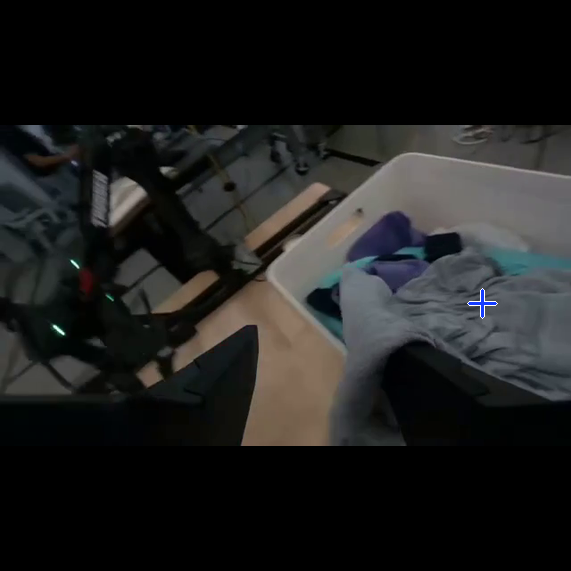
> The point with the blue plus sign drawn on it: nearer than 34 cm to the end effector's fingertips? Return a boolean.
true
